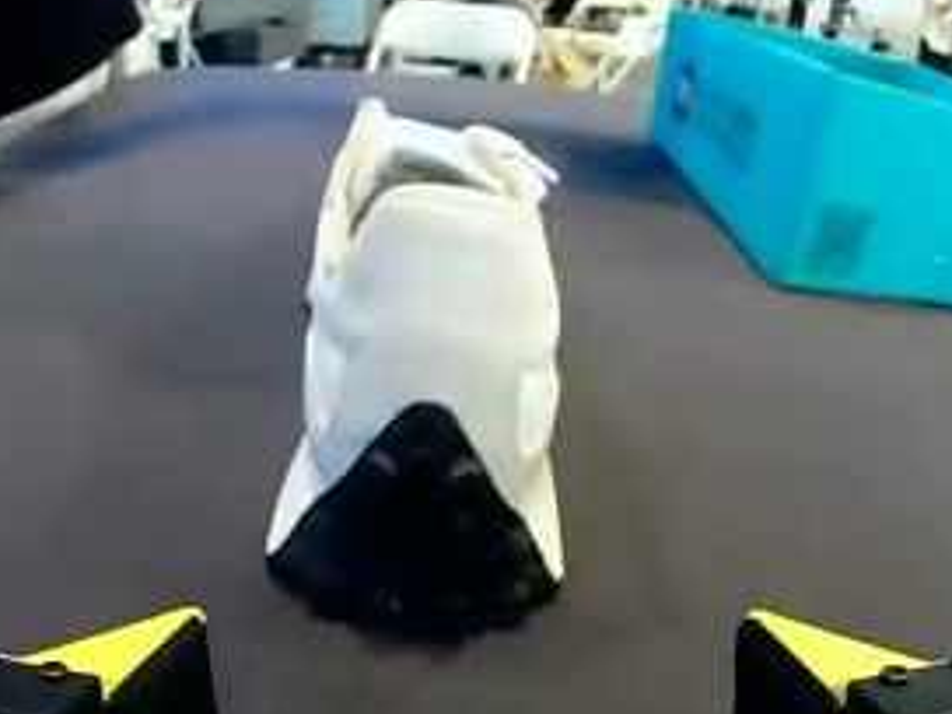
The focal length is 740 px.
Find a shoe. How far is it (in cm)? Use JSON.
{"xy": [432, 358], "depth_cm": 16.8}
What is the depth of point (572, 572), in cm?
23.2
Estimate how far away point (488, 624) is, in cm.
21.1
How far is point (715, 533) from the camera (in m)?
0.25
